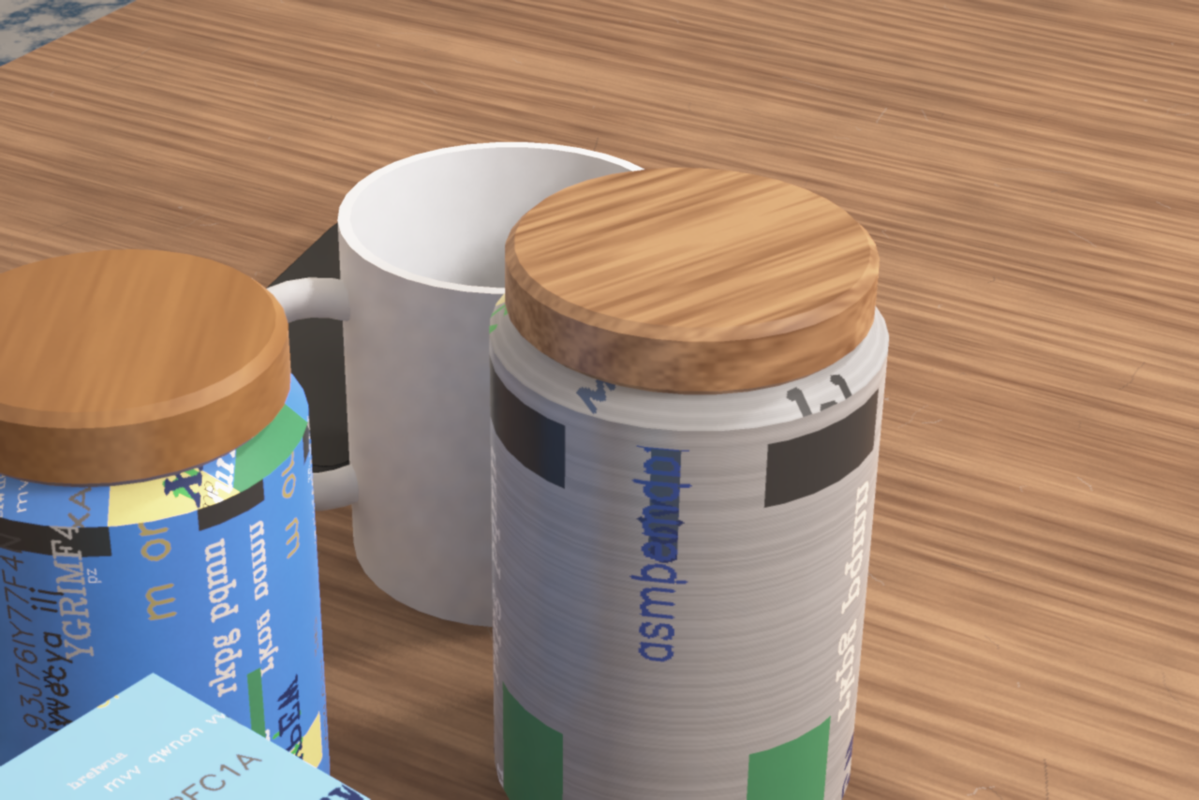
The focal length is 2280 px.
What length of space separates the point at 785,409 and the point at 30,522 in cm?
14.6

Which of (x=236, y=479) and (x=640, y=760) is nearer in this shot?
(x=236, y=479)

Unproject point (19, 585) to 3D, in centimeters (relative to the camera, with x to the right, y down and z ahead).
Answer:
(-10.1, 3.2, 39.8)

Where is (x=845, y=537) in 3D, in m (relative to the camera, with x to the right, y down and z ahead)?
(0.051, 0.029, 0.474)

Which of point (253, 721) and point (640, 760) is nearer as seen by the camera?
point (253, 721)

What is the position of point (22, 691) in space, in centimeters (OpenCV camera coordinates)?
(-10.4, 5.3, 41.1)

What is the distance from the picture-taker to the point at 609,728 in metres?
0.482

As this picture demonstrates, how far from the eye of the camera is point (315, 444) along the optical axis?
64.6 centimetres

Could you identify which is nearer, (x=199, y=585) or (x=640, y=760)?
(x=199, y=585)

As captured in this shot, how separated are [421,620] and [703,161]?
0.299 meters

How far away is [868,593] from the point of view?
1.972 feet

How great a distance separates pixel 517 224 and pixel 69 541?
0.417ft

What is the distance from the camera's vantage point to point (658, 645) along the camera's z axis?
18.44 inches

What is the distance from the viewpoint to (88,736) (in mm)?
318

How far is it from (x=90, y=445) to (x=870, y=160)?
0.499 metres

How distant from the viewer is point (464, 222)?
61.8 cm

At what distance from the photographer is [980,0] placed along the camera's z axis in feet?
3.226

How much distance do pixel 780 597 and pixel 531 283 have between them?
8.3cm

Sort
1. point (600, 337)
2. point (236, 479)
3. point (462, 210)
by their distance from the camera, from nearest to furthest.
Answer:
point (236, 479) < point (600, 337) < point (462, 210)

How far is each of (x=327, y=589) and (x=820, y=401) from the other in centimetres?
19.5

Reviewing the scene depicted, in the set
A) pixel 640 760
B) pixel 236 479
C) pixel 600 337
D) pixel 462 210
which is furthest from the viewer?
pixel 462 210

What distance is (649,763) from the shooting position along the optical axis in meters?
0.484

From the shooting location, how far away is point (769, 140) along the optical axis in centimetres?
85.3
